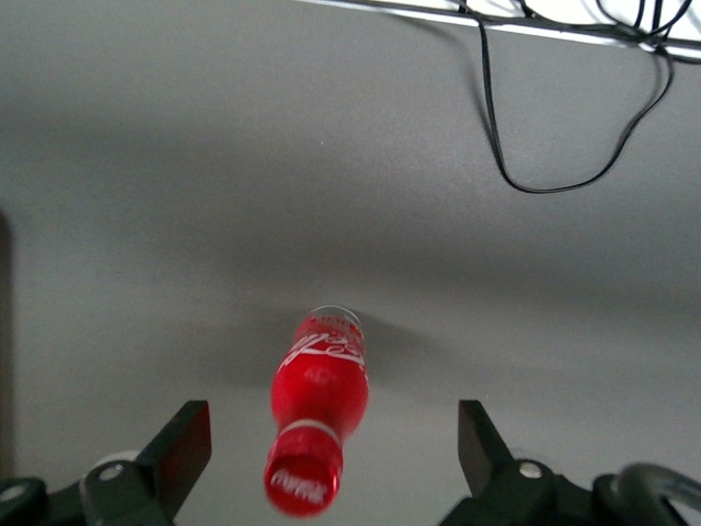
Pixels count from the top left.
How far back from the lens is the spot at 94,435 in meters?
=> 0.332m
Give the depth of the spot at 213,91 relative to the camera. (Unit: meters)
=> 0.309m
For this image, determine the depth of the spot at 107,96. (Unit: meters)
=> 0.309m
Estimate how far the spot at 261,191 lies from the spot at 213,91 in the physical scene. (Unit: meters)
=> 0.081m
